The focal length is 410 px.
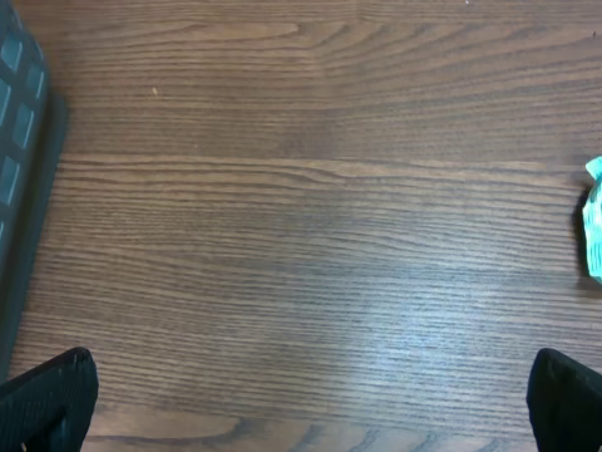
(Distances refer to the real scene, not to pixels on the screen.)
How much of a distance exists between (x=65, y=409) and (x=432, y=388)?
0.185 metres

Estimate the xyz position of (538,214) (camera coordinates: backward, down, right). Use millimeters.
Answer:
(-247, -7, 146)

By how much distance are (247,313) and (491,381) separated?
0.139 meters

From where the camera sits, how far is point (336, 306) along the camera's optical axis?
23.7cm

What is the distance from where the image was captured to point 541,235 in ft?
0.793

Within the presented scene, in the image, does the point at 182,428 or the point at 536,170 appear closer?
the point at 182,428

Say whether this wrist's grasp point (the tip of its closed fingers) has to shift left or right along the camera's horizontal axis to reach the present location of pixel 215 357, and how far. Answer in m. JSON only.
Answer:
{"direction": "left", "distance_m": 0.049}

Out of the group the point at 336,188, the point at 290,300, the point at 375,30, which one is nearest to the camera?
the point at 290,300

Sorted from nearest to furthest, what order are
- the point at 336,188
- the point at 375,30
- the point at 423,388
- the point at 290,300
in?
1. the point at 423,388
2. the point at 290,300
3. the point at 336,188
4. the point at 375,30

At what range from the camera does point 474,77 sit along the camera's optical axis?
0.287 metres

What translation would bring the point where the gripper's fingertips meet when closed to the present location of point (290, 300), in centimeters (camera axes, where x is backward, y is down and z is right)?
(-14.5, 1.0, -0.7)

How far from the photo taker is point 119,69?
1.034 ft

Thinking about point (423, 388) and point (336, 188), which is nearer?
point (423, 388)

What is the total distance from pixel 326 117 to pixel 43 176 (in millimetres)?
195

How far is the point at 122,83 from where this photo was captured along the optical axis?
31.0 centimetres

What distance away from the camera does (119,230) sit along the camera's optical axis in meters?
0.266

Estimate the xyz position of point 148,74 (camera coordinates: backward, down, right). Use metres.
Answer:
(-0.311, -0.115, -0.116)

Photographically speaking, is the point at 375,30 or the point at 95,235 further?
the point at 375,30

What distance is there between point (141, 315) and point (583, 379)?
8.97 inches

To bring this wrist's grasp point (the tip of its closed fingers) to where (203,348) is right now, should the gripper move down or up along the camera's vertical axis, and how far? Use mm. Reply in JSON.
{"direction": "down", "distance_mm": 36}

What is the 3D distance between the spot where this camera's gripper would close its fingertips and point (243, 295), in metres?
0.153

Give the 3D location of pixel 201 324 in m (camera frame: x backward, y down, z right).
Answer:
(-0.239, 0.058, -0.058)

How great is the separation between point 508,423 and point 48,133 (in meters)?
0.332

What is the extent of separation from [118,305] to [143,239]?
0.143 ft

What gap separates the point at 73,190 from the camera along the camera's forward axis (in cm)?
28.0

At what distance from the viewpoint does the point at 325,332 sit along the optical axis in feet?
0.762

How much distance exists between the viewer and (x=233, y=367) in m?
0.229
